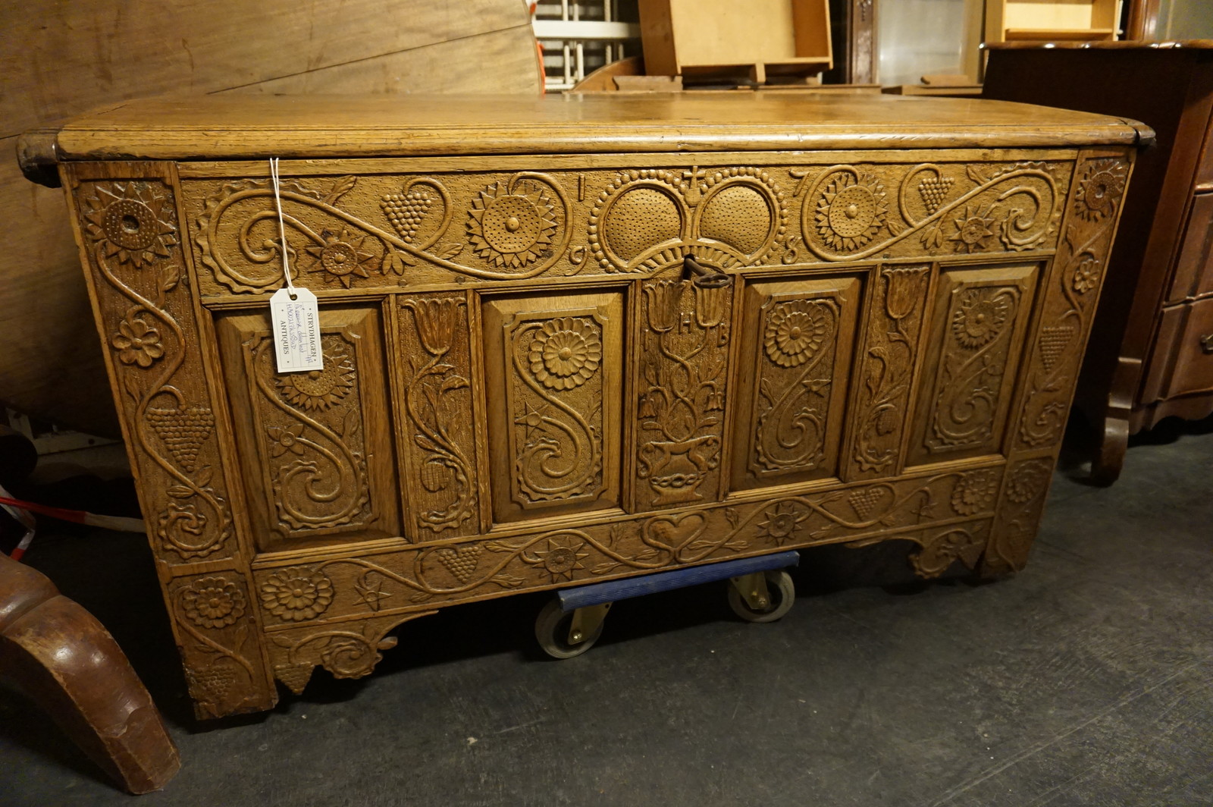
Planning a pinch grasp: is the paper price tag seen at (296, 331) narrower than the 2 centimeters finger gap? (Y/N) N
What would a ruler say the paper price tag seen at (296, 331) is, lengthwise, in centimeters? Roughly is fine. 10 centimeters
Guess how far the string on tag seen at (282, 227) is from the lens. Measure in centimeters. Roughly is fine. 117 centimeters
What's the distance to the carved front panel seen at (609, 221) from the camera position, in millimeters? 1280 millimeters
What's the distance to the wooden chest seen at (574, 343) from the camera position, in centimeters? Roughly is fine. 133 centimeters
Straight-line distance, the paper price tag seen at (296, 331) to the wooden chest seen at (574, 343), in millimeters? 366 millimeters
